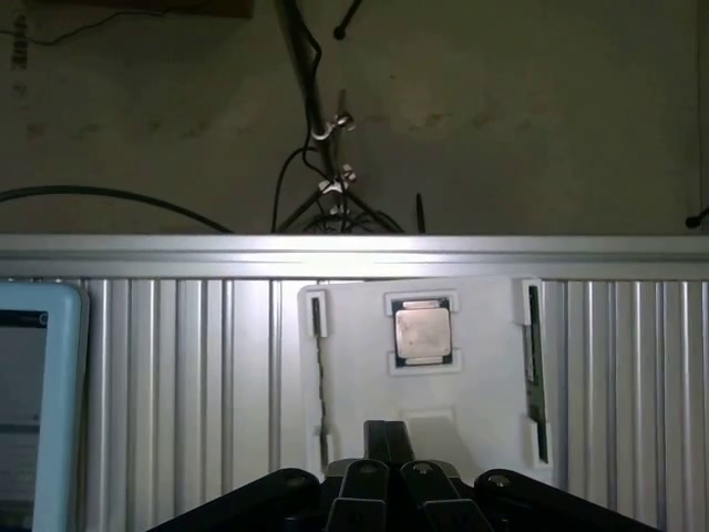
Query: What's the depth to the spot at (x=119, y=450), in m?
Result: 0.360
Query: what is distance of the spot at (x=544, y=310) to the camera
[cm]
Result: 36.2
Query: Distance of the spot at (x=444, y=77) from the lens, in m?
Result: 1.269
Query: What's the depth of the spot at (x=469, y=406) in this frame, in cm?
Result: 35.1
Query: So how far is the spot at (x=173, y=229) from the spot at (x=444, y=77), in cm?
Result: 89.7
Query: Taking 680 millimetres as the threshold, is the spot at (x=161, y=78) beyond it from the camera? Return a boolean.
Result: true
